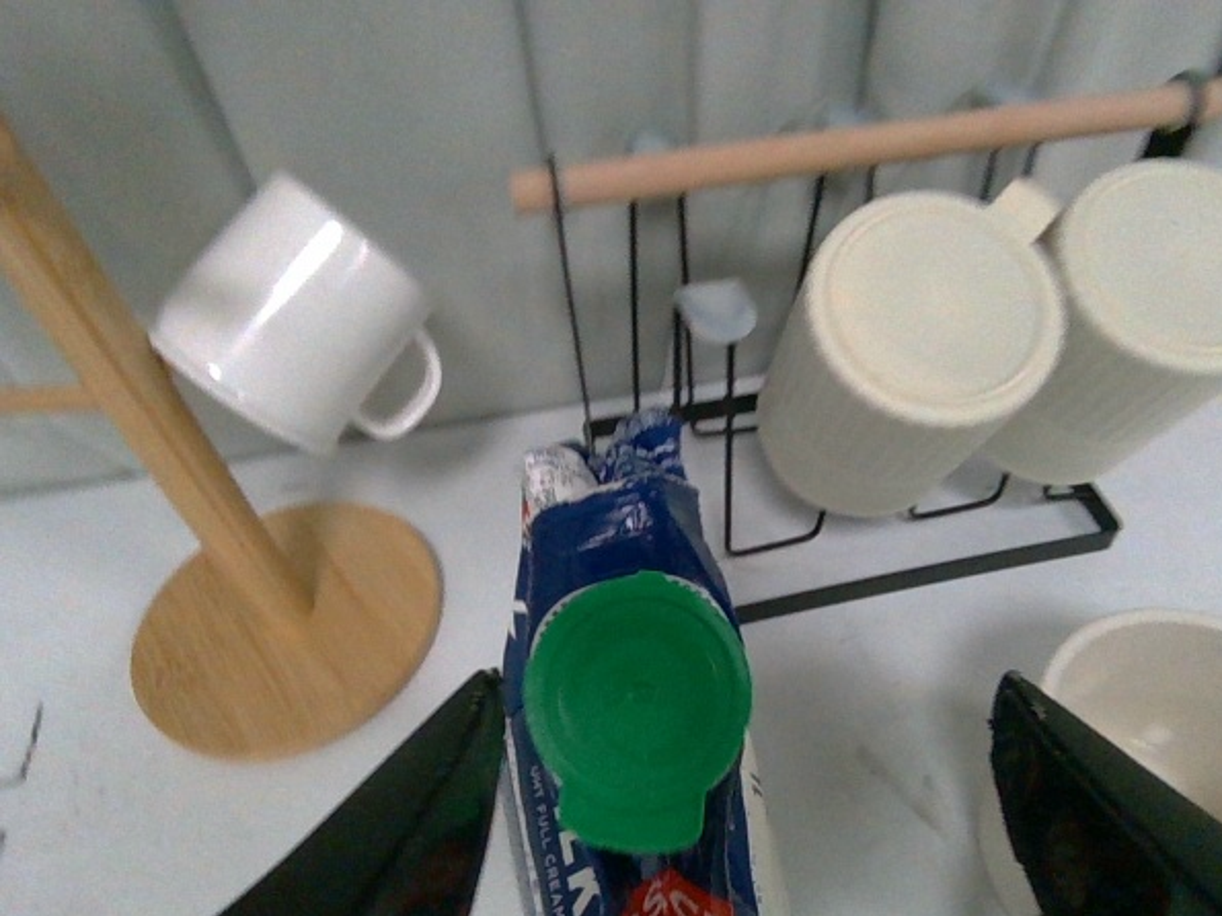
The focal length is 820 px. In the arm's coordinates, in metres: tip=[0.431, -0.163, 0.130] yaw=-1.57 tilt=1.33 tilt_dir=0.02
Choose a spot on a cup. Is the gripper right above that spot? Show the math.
Cup: pixel (294, 313)
Where the gripper would land: (728, 678)
Error right in the image ≈ -0.120 m
Error up in the image ≈ 0.158 m
Image right, in the arm's axes = (cos(yaw), sin(yaw)) = (cos(-1.57), sin(-1.57)) = (0.001, -1.000)
Image up, in the arm's axes = (-sin(yaw), cos(yaw)) = (1.000, 0.001)
Move = error right × image right + error up × image up = -0.120 × (0.001, -1.000) + 0.158 × (1.000, 0.001) = (0.158, 0.120) m
Target = tip + move = (0.431, -0.163) + (0.158, 0.120) = (0.589, -0.043) m
Length of the move = √(0.158² + 0.120²) = 0.198 m
Lined up (within 0.02 m)? 0.198 ≥ 0.02, so no
